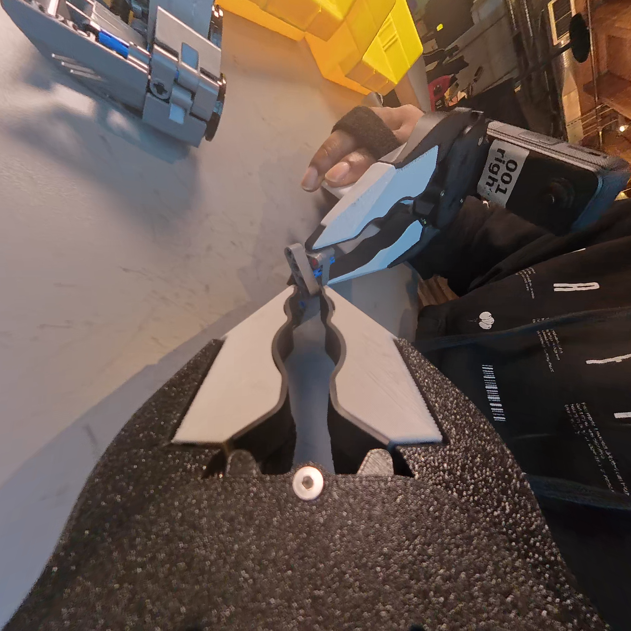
The point at column 534, row 439 appears at a camera distance of 0.206 metres.
The pale grey counter at column 102, row 256 is at a depth of 0.104 metres.
Between the point at column 599, row 63 and the pale grey counter at column 102, row 256, the distance is 7.370 metres.
The depth of the larger grey brick-built model at column 164, row 68 is 0.103 metres.
The point at column 414, row 100 and the grey perforated beam at column 300, row 269 differ in depth, and the closer of them is the grey perforated beam at column 300, row 269.
